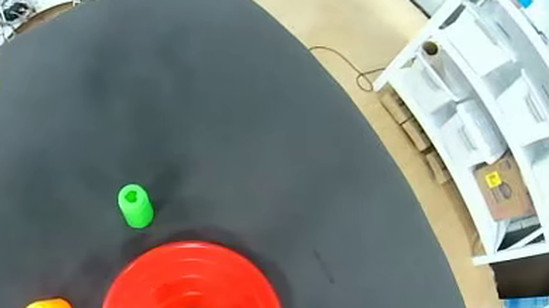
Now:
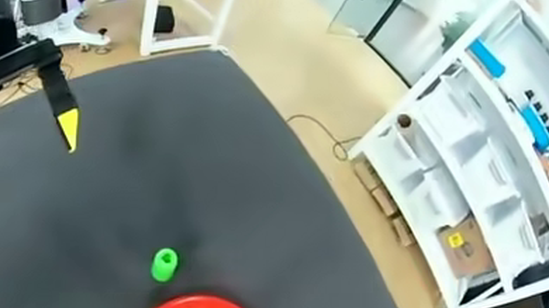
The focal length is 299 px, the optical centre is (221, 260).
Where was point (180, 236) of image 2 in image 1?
[160, 175]
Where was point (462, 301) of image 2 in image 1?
[500, 247]
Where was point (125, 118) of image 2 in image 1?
[96, 53]
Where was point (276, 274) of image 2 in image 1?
[286, 210]
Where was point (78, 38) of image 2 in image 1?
out of view
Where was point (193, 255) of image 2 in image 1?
[177, 192]
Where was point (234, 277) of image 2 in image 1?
[230, 216]
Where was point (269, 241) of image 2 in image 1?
[275, 168]
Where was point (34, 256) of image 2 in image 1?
[1, 219]
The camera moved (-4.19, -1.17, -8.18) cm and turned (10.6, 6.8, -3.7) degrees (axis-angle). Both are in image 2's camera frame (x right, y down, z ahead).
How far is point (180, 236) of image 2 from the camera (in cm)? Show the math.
Match in image 1: (160, 175)
Lens distortion: small
Corrected for the turn = (160, 175) rotated by (-10.6, -6.8, 3.7) degrees = (129, 226)
Shift in x = 129 − 180 = -51 px
Pixels from centre = 129 − 221 = -92 px
Depth = (focal length × move right − pixels from centre × move ahead) ÷ shift = (299 × (-4.19) − (-92) × (-8.18)) ÷ (-51) = (-1252.81 − 752.56) ÷ (-51) = -2005.37 ÷ (-51) = 39.3 cm
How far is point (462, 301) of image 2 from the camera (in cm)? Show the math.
Match in image 1: (500, 247)
Lens distortion: too large to triangulate
Depth ≈ 125.9 cm
